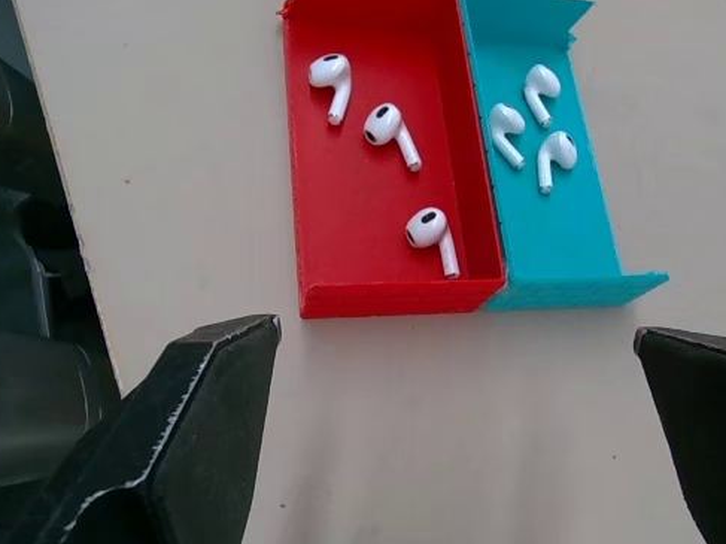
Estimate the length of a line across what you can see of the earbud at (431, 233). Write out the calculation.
True span ≈ 2.5 cm
Edge pixels: (414, 216), (457, 259)
Span in the image = √((457 - 414)² + (259 - 216)²) = 61 px
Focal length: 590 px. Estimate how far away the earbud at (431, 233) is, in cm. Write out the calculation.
Distance = focal length × true span / span in the image = 590 × 2.5 / 61 = 24.2 cm
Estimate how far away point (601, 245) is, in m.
0.272
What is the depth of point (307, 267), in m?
0.228
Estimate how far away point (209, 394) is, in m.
0.069
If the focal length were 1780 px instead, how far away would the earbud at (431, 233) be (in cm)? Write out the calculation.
Distance = focal length × true span / span in the image = 1780 × 2.5 / 61 = 73.0 cm
